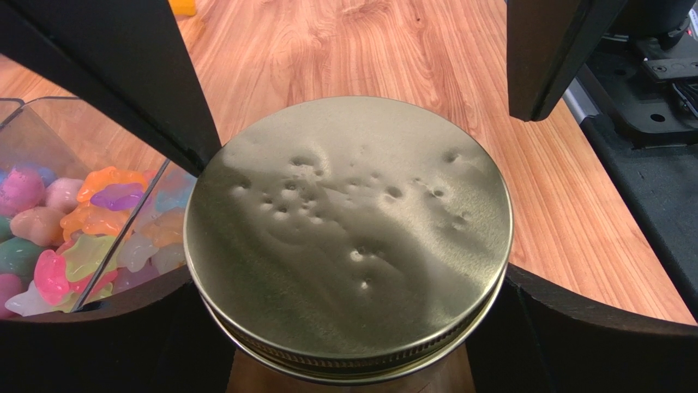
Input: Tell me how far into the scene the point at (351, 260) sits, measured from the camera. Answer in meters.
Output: 0.078 meters from the camera.
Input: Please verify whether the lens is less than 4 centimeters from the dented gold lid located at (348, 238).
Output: No.
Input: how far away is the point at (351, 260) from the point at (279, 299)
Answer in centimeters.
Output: About 1.7 centimeters apart.
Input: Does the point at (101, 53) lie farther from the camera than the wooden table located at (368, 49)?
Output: No.
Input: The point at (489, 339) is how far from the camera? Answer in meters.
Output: I'd say 0.107 meters.
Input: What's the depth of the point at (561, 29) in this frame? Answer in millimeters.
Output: 72 millimeters from the camera.
